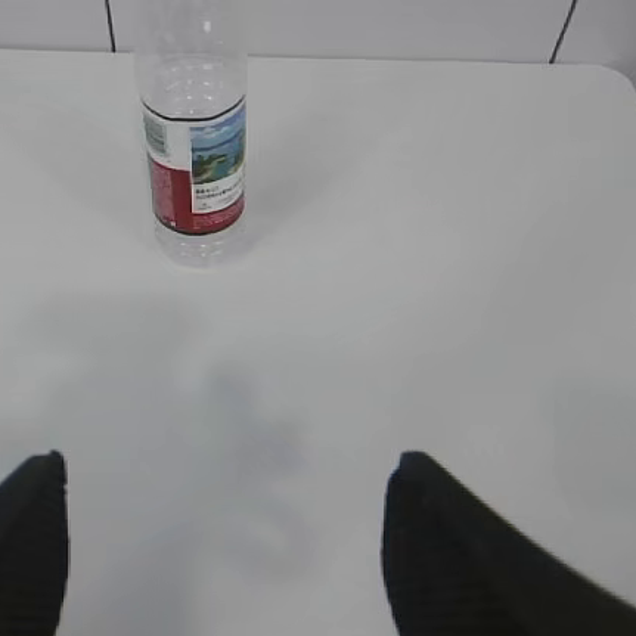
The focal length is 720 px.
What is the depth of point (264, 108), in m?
0.616
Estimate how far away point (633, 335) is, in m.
0.463
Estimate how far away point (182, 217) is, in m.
0.464
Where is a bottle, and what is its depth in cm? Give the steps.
Position in the image: (192, 135)
Opposite edges: (142, 118), (245, 118)
Apparent span = 245 - 142 = 103 px
True span: about 5.9 cm
Distance = focal length * true span / apparent span = 720 * 5.9 / 103 = 41.2 cm
